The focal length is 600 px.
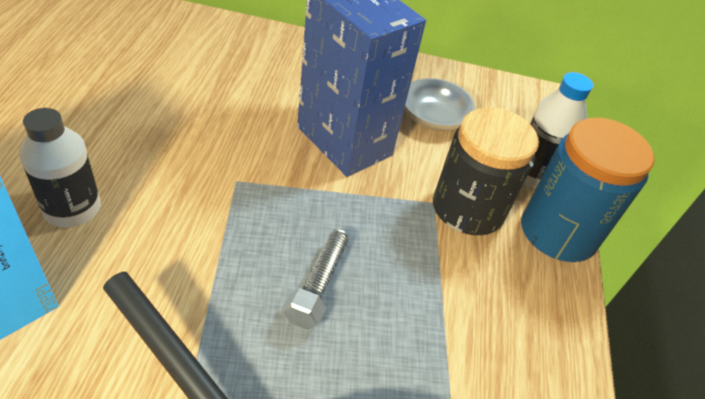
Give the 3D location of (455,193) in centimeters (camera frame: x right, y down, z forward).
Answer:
(10.3, -0.6, 59.5)

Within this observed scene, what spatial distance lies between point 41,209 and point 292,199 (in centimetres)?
24.1

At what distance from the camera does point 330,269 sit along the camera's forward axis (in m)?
0.551

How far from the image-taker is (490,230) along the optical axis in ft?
2.037

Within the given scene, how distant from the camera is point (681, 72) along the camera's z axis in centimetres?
235.9

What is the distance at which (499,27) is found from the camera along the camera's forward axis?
241.0 cm

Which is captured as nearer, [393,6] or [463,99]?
[393,6]

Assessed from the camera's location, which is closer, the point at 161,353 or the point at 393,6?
the point at 161,353

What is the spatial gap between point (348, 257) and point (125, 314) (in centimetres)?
22.1

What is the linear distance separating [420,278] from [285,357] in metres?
0.156

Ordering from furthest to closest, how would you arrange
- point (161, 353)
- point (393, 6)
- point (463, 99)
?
point (463, 99) → point (393, 6) → point (161, 353)

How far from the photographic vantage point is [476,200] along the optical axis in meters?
0.585

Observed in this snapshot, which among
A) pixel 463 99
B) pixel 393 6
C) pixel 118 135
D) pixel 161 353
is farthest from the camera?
pixel 463 99

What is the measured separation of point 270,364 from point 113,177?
0.269 meters

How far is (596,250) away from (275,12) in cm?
191.0

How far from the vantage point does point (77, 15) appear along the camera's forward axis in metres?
0.801

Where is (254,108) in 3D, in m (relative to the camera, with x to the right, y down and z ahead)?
(-0.118, -0.109, 0.721)

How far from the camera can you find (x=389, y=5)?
0.574 m

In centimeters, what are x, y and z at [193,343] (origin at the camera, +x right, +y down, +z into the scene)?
(-13.6, 12.4, 50.8)

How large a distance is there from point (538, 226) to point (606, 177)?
97 mm

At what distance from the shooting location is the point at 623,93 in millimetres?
2211

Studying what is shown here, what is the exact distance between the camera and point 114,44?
30.33 inches
